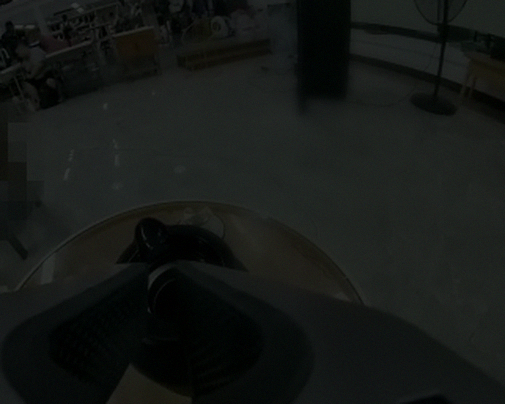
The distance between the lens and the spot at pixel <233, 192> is 4 feet.
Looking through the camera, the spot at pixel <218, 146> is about 5 feet away.
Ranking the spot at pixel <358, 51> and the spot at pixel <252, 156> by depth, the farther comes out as the spot at pixel <358, 51>.
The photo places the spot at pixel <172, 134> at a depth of 5 feet.
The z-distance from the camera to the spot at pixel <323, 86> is 6 feet.
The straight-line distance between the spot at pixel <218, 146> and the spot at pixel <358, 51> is 8 feet.
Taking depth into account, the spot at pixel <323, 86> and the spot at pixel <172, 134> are 4 feet apart.
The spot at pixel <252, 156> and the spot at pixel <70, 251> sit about 4 feet from each other.
